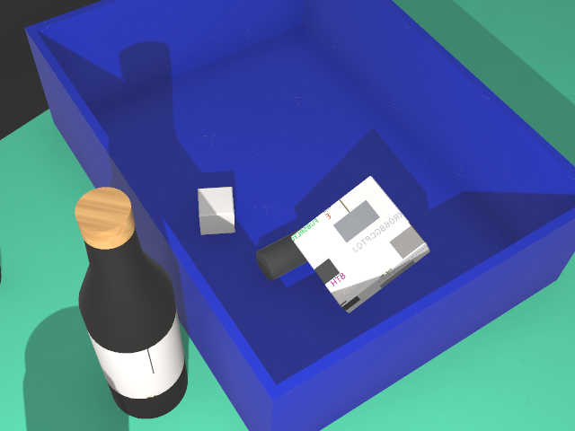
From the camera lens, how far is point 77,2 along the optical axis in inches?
84.89

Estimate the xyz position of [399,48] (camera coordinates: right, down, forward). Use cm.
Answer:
(10.4, -15.6, 70.6)

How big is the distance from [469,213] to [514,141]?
100 millimetres

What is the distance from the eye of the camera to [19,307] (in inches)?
24.85

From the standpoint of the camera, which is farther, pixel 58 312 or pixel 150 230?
pixel 58 312

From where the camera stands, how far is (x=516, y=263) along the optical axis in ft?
1.822

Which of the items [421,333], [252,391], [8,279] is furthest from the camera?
[8,279]

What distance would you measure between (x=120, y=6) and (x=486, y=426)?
47.8cm

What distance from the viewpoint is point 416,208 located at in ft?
2.308

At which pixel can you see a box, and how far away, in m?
(360, 244), 0.599 m

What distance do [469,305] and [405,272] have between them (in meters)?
0.104

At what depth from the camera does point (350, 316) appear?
635 mm

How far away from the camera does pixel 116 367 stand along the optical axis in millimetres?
508

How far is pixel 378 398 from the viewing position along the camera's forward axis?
1.958 ft

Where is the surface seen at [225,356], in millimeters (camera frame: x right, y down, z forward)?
(-44, 100, 533)

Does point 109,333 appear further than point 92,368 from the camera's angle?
No

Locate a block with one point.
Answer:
(216, 210)

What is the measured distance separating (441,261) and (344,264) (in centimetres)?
11.6

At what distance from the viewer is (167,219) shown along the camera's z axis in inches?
26.99
